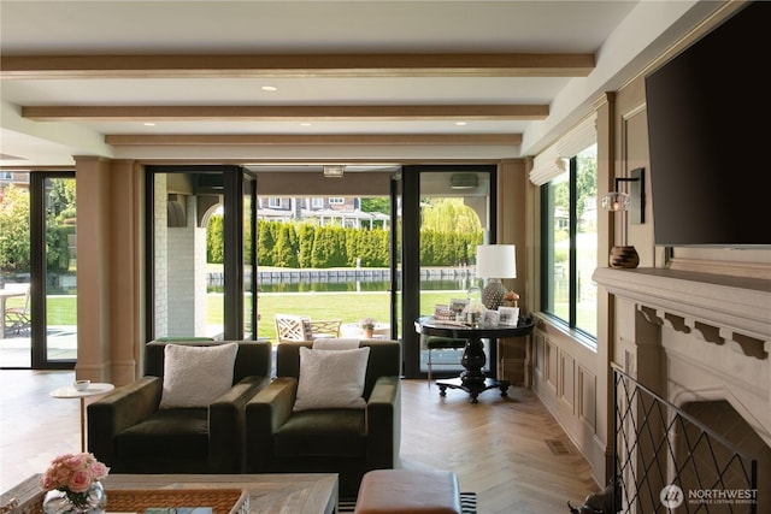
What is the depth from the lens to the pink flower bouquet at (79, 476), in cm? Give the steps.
Opposite edges: (97, 459), (67, 500)
True span across the line of sight ≈ 19.6 cm
Apparent span = √((97 − 67)² + (500 − 459)²) = 51 px
Focal length ≈ 610 px
Distance from the camera = focal length × true span ÷ apparent span = 610 × 19.6 ÷ 51 = 234.4 cm
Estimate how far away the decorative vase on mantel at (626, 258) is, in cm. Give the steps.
Opposite edges: (608, 257), (639, 257)
True span across the line of sight ≈ 15.0 cm
Apparent span = 639 − 608 = 31 px
Distance from the camera = focal length × true span ÷ apparent span = 610 × 15.0 ÷ 31 = 295.2 cm
